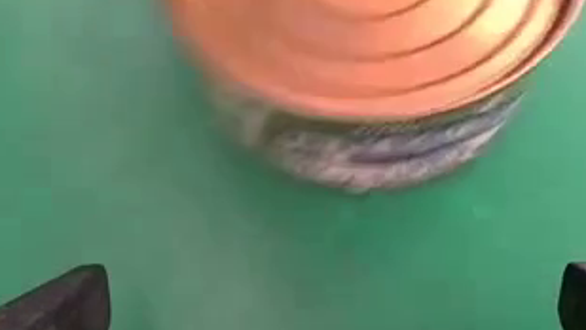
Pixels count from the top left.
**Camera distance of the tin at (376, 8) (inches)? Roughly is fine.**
Roughly 5 in from the viewpoint.

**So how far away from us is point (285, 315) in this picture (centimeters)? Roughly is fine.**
It's roughly 13 cm from the lens.

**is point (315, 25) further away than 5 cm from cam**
Yep

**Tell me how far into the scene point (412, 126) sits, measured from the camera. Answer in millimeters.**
113 mm from the camera.

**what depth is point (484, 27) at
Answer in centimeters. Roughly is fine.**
Estimated at 11 cm.

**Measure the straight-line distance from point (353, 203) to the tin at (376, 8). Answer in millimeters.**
About 43 mm apart.

